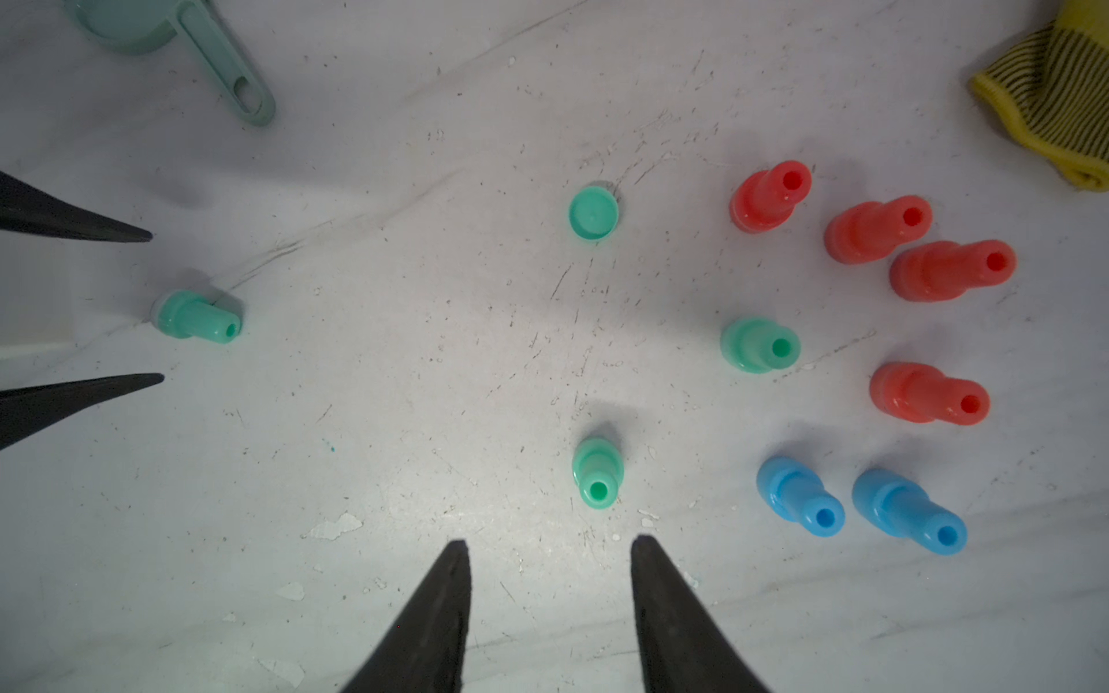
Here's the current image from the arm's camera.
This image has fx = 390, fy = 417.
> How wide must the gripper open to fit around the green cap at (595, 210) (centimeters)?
2.7 centimeters
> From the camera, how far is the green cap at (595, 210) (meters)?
0.209 meters
